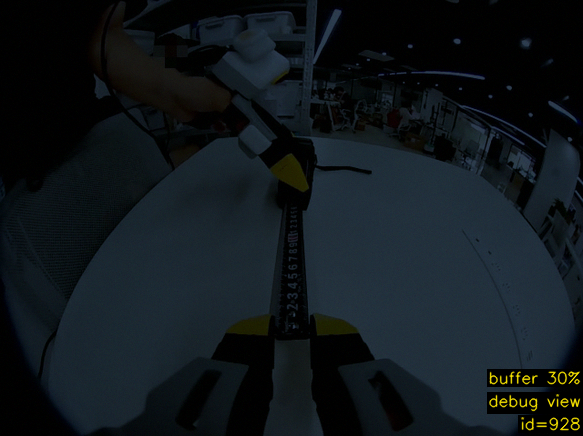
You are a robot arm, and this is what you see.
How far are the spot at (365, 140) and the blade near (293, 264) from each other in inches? 154.5in
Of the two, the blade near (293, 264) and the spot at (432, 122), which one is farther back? the spot at (432, 122)
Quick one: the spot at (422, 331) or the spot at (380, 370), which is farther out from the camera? the spot at (422, 331)
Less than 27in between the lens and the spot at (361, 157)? yes
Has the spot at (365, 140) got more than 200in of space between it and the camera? no
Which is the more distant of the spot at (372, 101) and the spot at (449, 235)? the spot at (372, 101)
